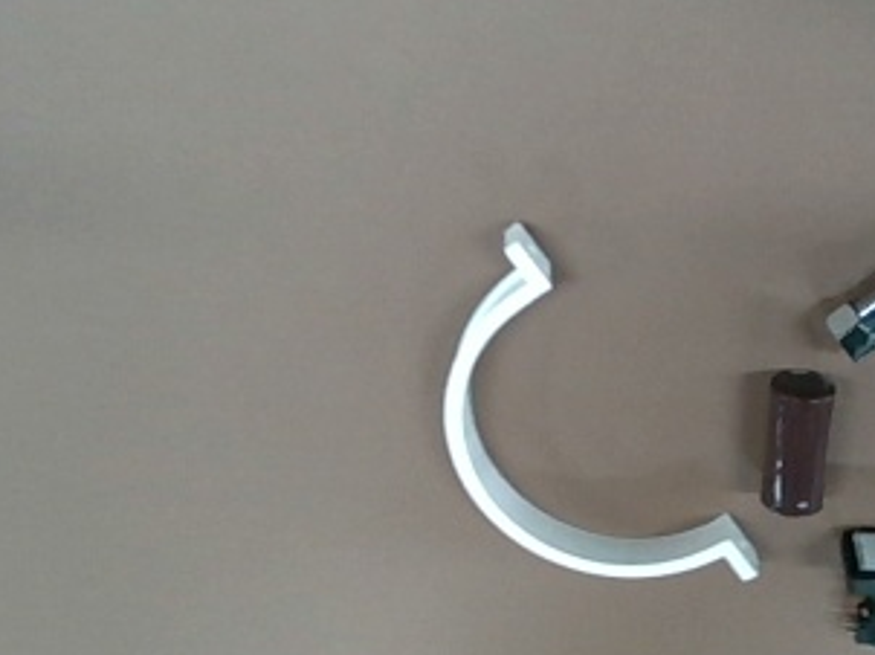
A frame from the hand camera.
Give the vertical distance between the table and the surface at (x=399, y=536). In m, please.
Approx. 0.000m.
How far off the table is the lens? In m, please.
Approx. 0.467m.
